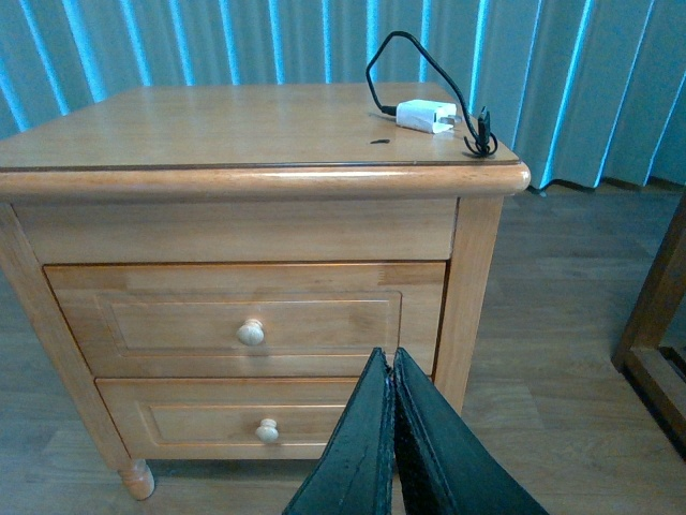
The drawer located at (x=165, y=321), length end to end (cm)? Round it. It's about 37 cm long.
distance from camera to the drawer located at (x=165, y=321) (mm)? 420 mm, roughly.
